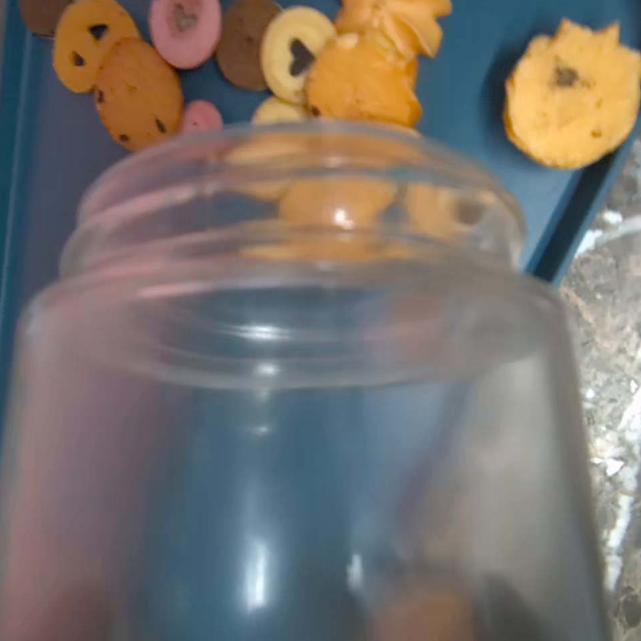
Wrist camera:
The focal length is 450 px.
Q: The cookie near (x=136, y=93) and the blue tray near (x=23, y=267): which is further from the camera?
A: the blue tray
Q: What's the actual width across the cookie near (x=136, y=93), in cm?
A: 4.0 cm
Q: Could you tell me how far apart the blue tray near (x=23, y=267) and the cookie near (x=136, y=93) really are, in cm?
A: 12.5 cm
